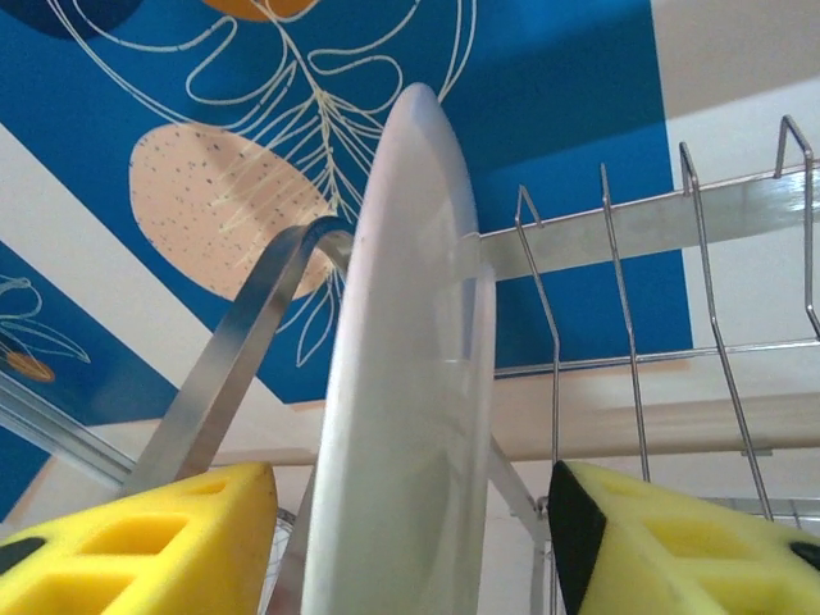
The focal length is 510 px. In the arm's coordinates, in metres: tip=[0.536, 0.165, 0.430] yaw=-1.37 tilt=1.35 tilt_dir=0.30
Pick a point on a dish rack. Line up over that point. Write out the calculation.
Dish rack: pixel (698, 217)
Spot straight below the gripper: (414, 487)
Gap right in the image ~ 0.097 m
Gap up in the image ~ 0.126 m
Image right, in the arm's axes = (cos(yaw), sin(yaw)) = (cos(-1.37), sin(-1.37)) = (0.199, -0.980)
Image up, in the arm's axes = (-sin(yaw), cos(yaw)) = (0.980, 0.199)
Move = gap right * image right + gap up * image up = 0.097 * (0.199, -0.980) + 0.126 * (0.980, 0.199) = (0.143, -0.070) m
Target = tip + move = (0.536, 0.165) + (0.143, -0.070) = (0.679, 0.095) m
Distance to move = sqrt(0.143**2 + (-0.070)**2) = 0.159 m
Lined up to begin with (within 0.02 m)? 0.159 >= 0.02, so no
